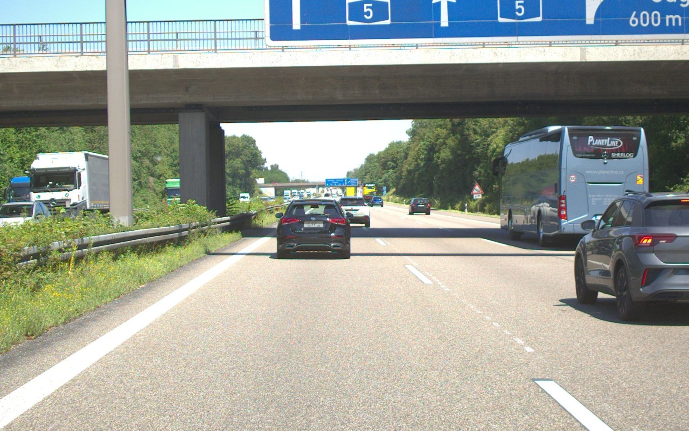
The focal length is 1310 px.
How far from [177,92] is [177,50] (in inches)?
63.2

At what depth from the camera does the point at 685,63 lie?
155ft

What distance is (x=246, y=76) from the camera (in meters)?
48.1

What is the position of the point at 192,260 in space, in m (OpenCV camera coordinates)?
(-3.27, 0.95, 28.15)

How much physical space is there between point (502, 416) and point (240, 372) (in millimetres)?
2937

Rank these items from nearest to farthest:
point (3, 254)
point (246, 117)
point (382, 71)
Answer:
1. point (3, 254)
2. point (382, 71)
3. point (246, 117)

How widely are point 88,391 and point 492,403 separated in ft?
10.3

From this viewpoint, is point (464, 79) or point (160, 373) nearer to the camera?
point (160, 373)

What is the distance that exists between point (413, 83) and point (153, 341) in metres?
35.7

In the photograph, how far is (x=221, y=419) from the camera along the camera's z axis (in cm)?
887

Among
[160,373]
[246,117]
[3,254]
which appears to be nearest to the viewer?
[160,373]

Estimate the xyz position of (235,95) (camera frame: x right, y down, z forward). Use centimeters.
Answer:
(-406, -443, 4842)

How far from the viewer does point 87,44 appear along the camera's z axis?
4602 centimetres

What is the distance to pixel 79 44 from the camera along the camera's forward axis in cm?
4594

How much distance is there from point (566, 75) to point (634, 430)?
41.0m

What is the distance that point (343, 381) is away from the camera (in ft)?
35.1

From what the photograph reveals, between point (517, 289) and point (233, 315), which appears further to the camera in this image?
point (517, 289)

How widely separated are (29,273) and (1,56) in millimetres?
32810

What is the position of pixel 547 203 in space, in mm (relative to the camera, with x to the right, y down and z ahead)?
(6278, -378, 40491)

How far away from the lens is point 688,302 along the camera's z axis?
13611 mm

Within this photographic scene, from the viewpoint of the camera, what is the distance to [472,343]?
532 inches

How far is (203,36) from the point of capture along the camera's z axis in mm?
45895

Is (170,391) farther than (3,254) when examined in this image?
No
